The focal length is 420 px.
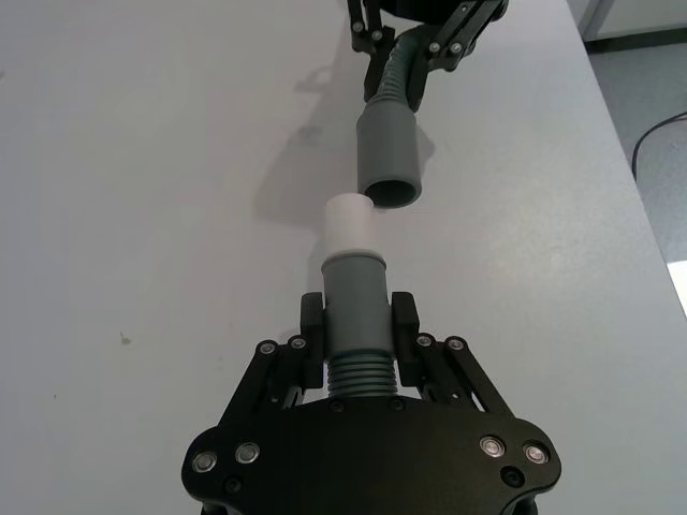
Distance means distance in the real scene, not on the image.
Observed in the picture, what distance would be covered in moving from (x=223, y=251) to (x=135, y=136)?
0.365 feet

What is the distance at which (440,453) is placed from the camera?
0.091 metres

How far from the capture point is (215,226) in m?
0.252

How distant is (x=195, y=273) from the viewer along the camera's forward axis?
0.242 meters

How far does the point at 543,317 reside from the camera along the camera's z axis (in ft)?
0.696

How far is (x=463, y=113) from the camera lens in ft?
0.889

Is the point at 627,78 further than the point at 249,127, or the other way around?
the point at 627,78

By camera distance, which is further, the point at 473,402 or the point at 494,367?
the point at 494,367

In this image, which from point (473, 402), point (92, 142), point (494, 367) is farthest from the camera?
point (92, 142)

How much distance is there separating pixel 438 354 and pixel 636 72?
1405mm

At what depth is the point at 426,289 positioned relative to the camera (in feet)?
0.733

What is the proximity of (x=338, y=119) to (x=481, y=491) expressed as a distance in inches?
9.37

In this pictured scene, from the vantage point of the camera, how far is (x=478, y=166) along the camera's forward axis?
25.3 cm

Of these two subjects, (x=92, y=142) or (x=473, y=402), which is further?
(x=92, y=142)

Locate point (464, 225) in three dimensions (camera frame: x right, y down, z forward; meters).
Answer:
(0.068, -0.019, 0.237)

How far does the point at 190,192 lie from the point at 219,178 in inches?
0.78

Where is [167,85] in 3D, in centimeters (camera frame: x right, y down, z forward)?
(-12.5, -12.4, 30.0)

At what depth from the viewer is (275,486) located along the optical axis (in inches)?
3.36

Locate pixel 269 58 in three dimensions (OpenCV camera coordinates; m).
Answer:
(-0.052, -0.144, 0.301)

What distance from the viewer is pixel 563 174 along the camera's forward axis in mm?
247

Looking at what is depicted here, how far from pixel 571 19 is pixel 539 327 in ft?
0.772

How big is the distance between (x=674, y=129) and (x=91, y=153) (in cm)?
132.6

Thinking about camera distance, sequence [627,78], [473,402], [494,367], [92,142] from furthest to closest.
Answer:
[627,78] > [92,142] > [494,367] > [473,402]
